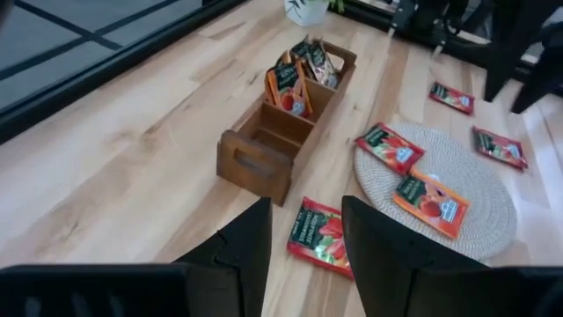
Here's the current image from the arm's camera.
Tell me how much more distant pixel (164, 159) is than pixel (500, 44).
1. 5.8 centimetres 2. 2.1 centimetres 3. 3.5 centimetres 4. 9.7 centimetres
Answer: 4
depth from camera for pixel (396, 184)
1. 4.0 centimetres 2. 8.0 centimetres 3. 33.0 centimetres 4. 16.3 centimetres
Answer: 3
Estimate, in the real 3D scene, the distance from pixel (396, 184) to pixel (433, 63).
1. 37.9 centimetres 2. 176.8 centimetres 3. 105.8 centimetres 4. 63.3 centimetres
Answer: 1
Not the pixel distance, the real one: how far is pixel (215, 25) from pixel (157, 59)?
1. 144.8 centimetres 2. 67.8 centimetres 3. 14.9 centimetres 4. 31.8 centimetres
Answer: 3
